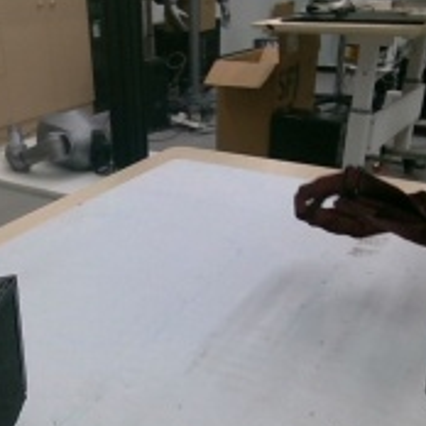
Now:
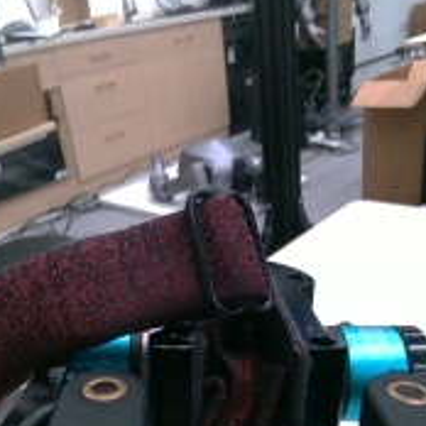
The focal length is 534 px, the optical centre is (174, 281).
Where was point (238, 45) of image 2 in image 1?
[103, 19]
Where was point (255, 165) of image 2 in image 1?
[111, 134]
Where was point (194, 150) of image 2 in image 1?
[52, 120]
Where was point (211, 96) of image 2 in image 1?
[75, 70]
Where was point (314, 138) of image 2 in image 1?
[176, 118]
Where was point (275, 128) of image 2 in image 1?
[121, 90]
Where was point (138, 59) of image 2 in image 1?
out of view
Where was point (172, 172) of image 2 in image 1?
[31, 142]
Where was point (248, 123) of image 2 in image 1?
[113, 100]
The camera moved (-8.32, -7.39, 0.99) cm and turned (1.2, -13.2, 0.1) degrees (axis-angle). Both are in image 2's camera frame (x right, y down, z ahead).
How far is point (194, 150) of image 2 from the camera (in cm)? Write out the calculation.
Same point in image 1: (52, 120)
Lens distortion: small
With the camera's turn undone = (52, 120) rotated by (-1.2, 13.2, -0.1) degrees = (177, 136)
Shift in x = 177 - 194 = -17 px
Pixels from centre = 177 - 174 = 3 px
Depth = (focal length * move right - pixels from centre * move ahead) / shift = (534 * (-8.32) - 3 * 0.99) / (-17) = (-4442.88 - 2.97) / (-17) = -4445.85 / (-17) = 261.5 cm
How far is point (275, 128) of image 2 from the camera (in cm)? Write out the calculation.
Same point in image 1: (121, 90)
Lens distortion: small
With the camera's turn undone = (121, 90) rotated by (-1.2, 13.2, -0.1) degrees = (244, 102)
Shift in x = 244 - 275 = -31 px
Pixels from centre = 244 - 174 = 70 px
Depth = (focal length * move right - pixels from centre * move ahead) / shift = (534 * (-8.32) - 70 * 0.99) / (-31) = (-4442.88 - 69.3) / (-31) = -4512.18 / (-31) = 145.6 cm
